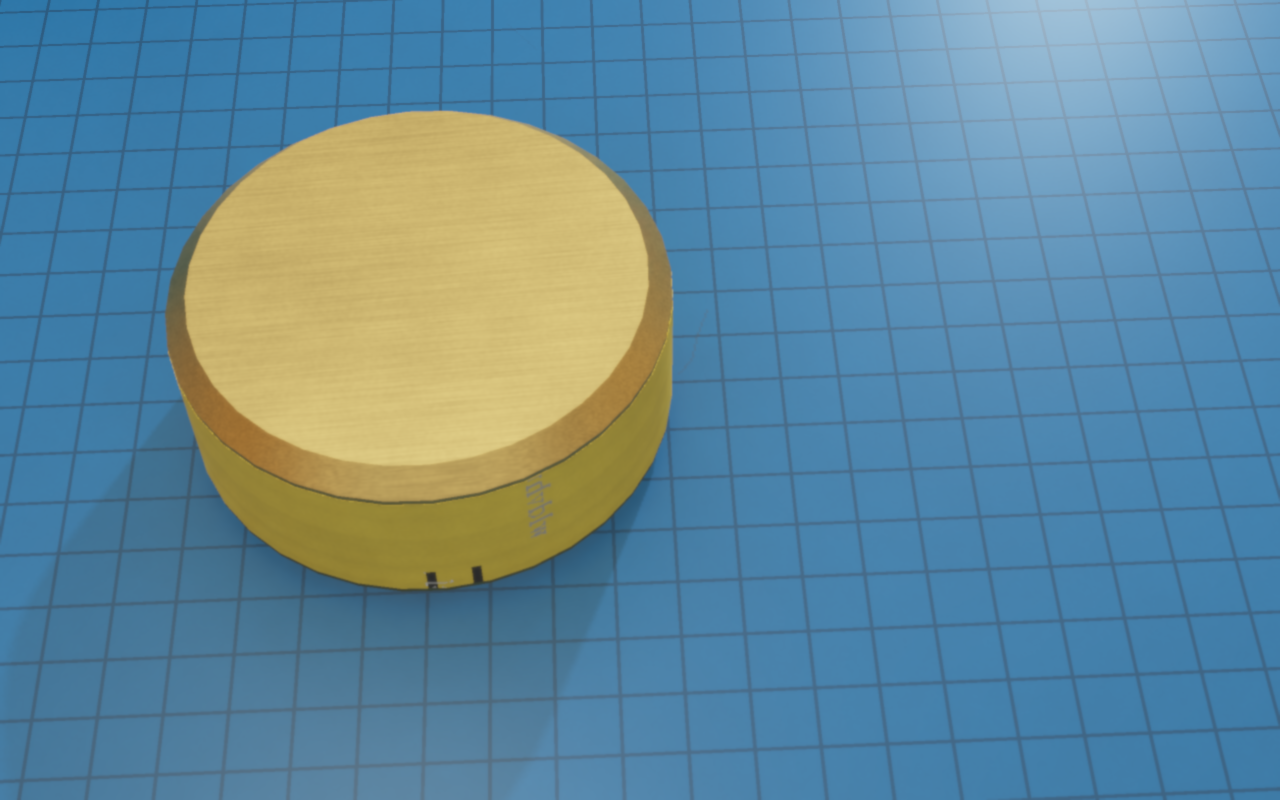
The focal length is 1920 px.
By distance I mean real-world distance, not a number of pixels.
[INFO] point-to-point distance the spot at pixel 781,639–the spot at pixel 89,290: 0.149 m
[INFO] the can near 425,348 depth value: 0.310 m
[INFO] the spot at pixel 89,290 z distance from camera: 0.364 m
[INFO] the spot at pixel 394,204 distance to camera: 0.329 m
